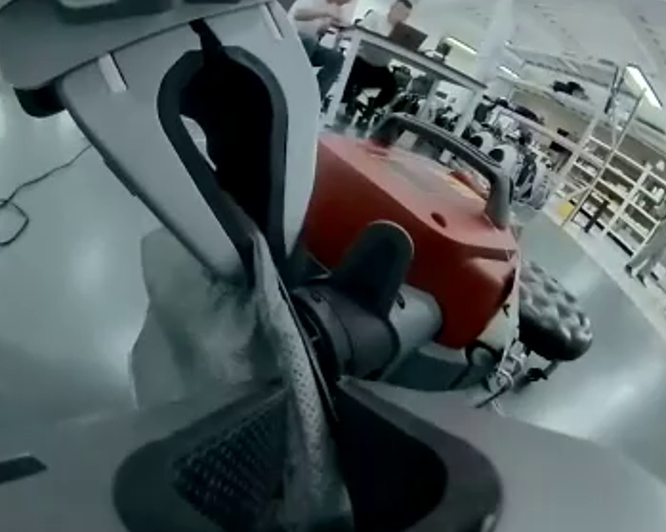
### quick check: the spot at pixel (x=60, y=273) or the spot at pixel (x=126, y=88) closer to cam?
spot at pixel (x=126, y=88)

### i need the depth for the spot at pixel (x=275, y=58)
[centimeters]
9.9

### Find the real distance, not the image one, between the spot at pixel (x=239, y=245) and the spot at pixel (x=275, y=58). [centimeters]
8.0

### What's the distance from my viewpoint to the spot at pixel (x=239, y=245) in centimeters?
11.2

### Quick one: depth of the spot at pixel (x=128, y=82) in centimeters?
7.0

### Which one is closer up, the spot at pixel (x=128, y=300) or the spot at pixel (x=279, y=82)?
spot at pixel (x=279, y=82)

